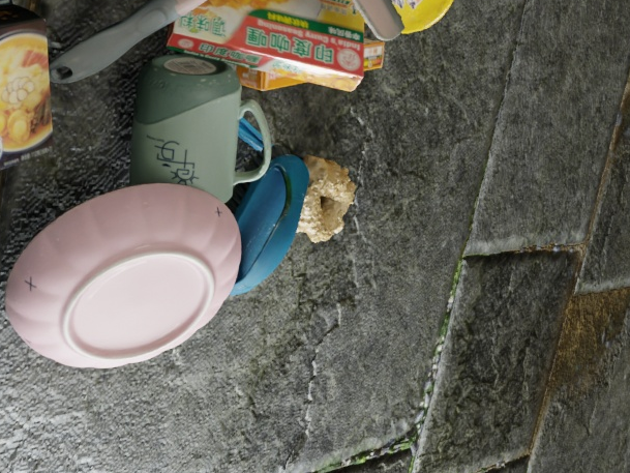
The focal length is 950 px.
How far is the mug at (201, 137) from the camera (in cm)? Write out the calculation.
Edges: (219, 61), (219, 200)
Real size ≈ 11.1 cm
Apparent size = 200 - 61 = 139 px
Depth = focal length × real size / apparent size = 950 × 11.1 / 139 = 75.9 cm
